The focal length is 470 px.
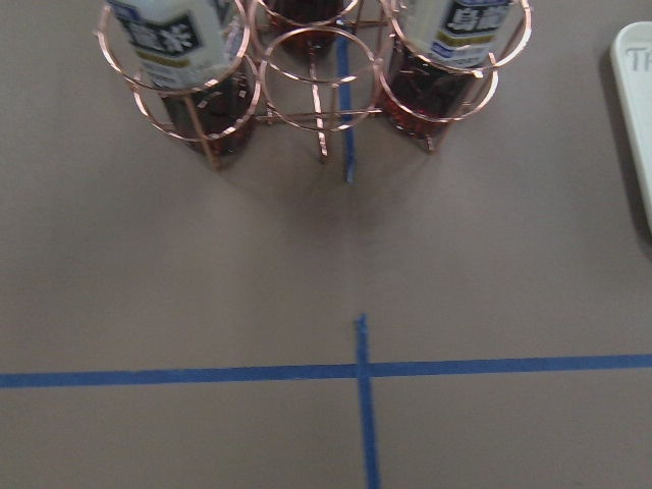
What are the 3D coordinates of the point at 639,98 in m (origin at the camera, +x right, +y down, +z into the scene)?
(0.275, -0.131, 0.414)

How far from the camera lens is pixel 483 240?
0.376m

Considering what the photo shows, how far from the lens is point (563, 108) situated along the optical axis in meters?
0.409

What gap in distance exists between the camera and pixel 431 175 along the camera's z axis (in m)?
0.389

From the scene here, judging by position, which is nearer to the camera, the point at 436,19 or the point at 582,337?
the point at 436,19

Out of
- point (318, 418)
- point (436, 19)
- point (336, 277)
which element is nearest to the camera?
point (436, 19)

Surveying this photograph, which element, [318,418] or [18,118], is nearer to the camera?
[318,418]

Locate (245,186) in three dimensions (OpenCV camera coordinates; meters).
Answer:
(-0.066, -0.049, 0.381)

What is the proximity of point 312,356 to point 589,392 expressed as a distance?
0.207 metres

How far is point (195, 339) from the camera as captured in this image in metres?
0.350

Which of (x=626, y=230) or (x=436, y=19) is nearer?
(x=436, y=19)

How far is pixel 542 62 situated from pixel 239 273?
1.057 feet

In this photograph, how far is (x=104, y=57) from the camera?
1.329ft

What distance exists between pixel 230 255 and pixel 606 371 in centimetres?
29.7

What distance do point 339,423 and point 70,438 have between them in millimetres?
189

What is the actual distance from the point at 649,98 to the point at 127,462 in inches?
20.20

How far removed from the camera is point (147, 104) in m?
0.396

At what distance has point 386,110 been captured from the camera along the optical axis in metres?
0.378

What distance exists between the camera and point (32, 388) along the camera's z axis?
0.338 meters

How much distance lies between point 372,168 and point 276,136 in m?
0.084

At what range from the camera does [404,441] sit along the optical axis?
1.107 feet

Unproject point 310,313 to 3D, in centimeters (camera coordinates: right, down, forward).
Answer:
(-1.2, 5.0, 35.8)

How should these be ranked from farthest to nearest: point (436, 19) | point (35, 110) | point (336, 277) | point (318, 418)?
point (35, 110)
point (336, 277)
point (318, 418)
point (436, 19)
